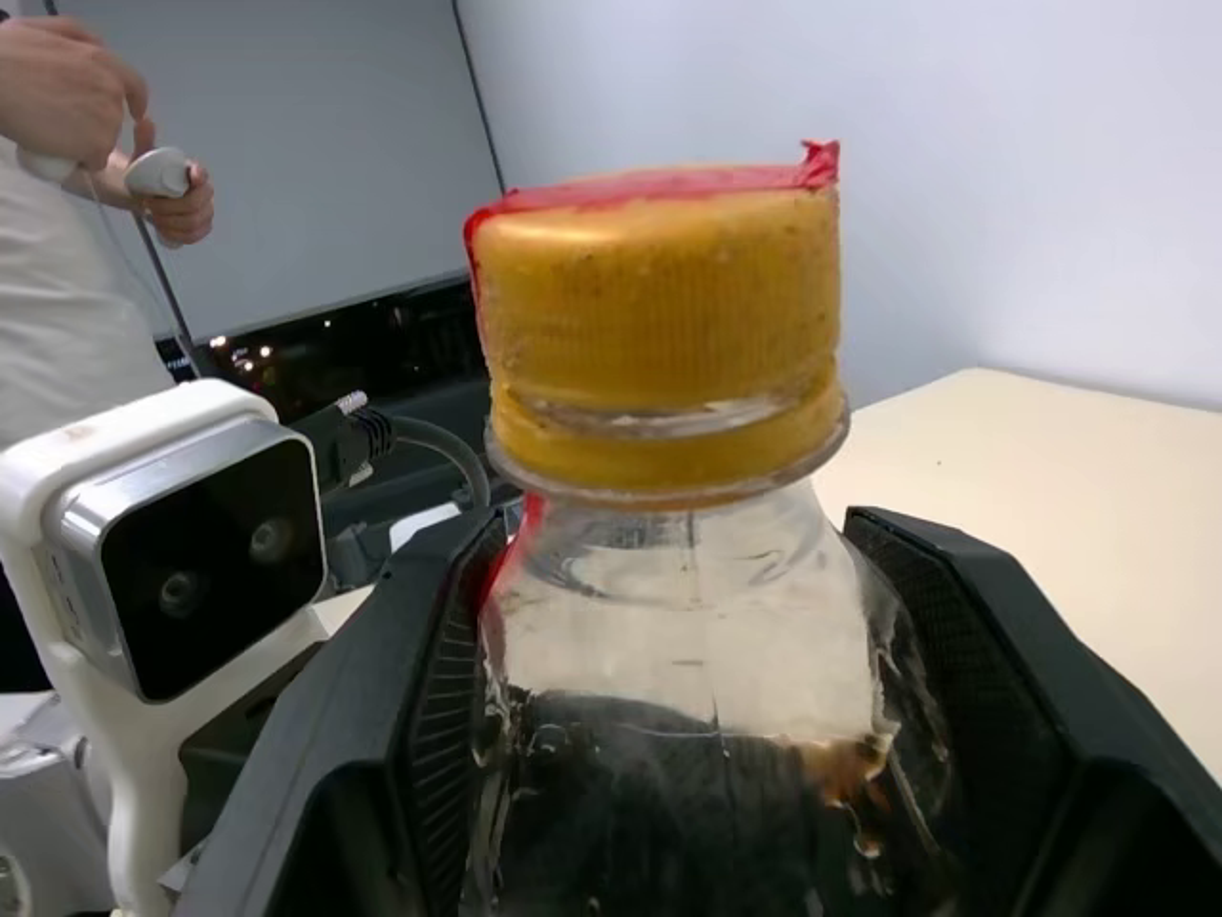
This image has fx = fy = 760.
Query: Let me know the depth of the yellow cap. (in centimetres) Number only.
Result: 5.9
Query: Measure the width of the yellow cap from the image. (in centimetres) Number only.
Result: 3.2
